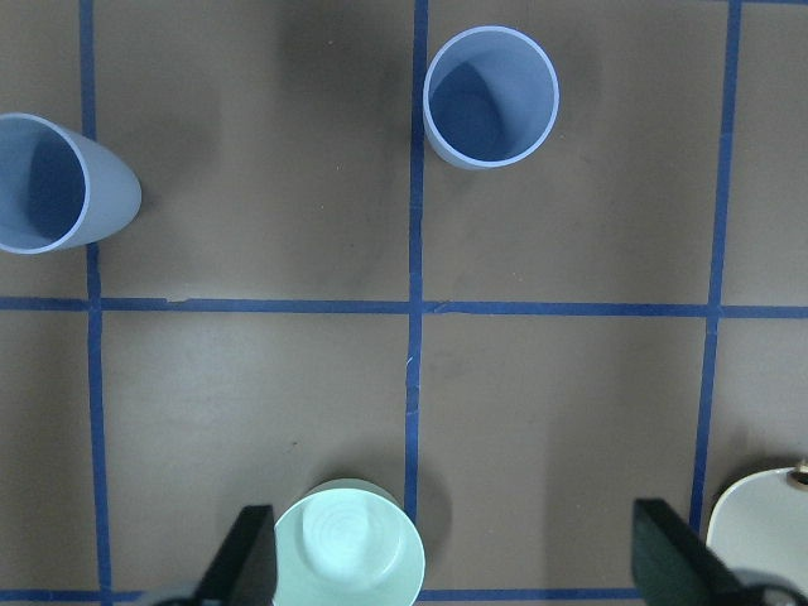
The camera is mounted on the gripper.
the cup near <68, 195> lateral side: left
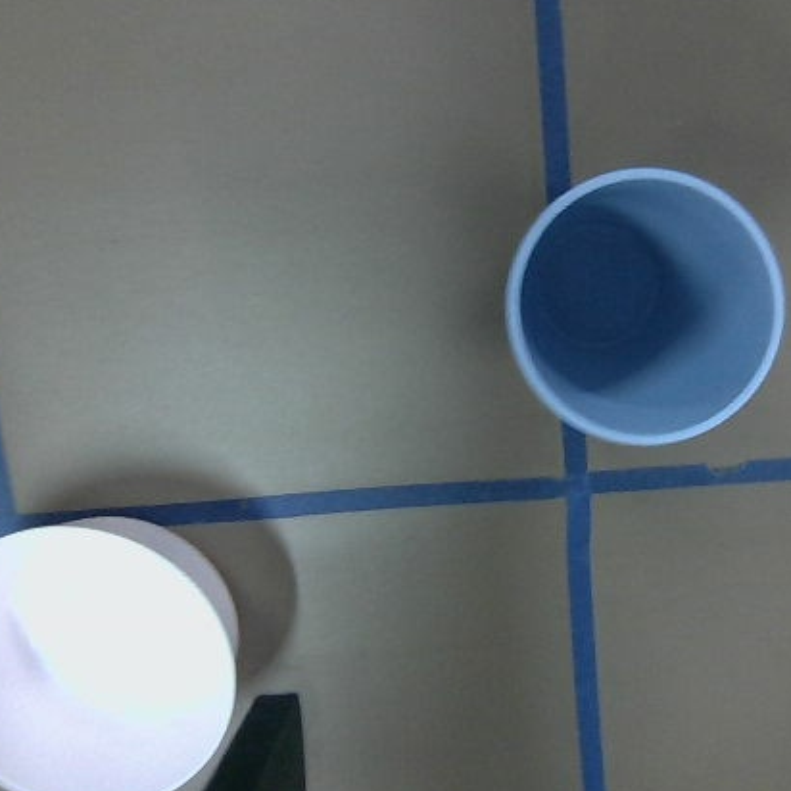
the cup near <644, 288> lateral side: right
